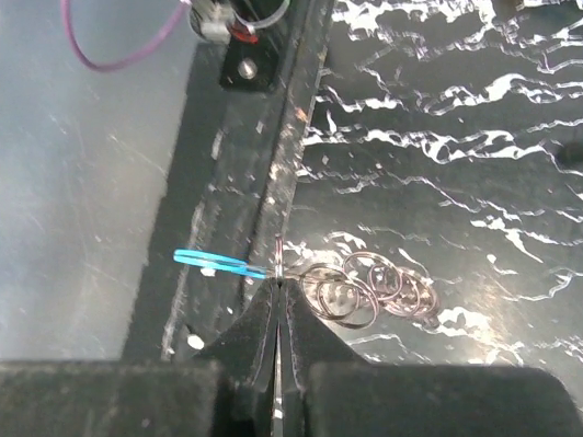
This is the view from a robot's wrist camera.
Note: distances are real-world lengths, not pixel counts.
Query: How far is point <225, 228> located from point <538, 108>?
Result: 32.3 cm
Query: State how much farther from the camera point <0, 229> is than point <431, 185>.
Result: 15.6 cm
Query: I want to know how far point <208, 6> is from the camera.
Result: 51.0 cm
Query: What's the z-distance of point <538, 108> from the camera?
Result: 39.0 cm
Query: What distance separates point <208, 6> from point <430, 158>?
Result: 31.6 cm
